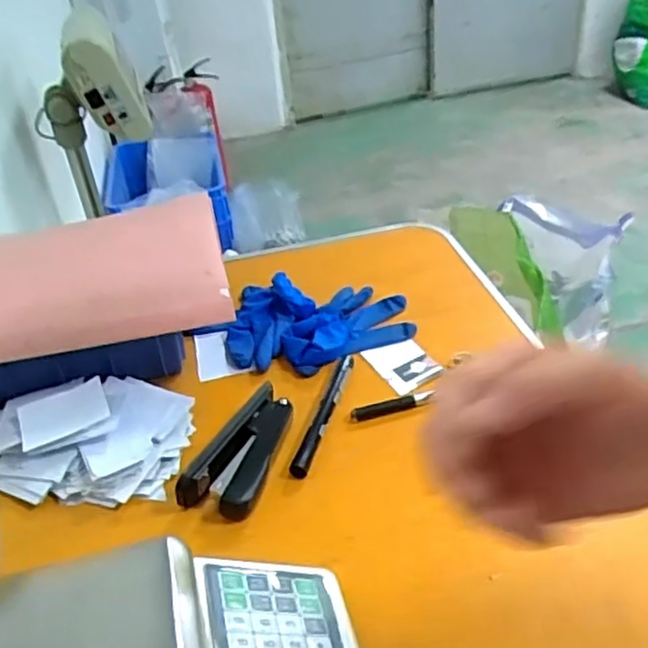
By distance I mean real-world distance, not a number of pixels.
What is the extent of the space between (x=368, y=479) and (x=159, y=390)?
8.27 inches

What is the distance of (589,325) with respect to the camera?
1113mm

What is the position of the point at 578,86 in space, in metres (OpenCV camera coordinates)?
(0.994, -0.930, 2.642)

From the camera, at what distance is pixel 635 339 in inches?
63.68

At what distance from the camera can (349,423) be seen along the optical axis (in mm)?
609

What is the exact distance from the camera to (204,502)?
54.8cm

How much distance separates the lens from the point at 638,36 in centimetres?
240.8

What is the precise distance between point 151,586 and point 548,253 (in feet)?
3.21

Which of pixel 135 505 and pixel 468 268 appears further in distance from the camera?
pixel 468 268

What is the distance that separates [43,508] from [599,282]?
0.83m

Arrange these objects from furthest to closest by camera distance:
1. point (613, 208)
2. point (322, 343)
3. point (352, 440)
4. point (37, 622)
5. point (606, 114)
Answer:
point (606, 114) > point (613, 208) > point (322, 343) > point (352, 440) > point (37, 622)

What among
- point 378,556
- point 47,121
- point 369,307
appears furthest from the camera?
point 47,121

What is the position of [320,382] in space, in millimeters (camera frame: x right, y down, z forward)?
(-3, 55, 636)

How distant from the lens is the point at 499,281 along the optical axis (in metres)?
1.02

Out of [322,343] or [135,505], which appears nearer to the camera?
[135,505]

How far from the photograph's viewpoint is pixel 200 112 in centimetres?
230.9

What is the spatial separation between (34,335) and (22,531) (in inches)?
6.30

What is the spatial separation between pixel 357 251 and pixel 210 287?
0.26 meters

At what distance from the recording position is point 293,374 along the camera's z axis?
2.182 feet

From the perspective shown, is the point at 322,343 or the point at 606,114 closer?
the point at 322,343

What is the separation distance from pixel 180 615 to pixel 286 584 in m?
0.08

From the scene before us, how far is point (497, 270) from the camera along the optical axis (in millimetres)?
1010

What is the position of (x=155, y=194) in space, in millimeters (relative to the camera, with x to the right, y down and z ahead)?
(-471, -362, 1888)
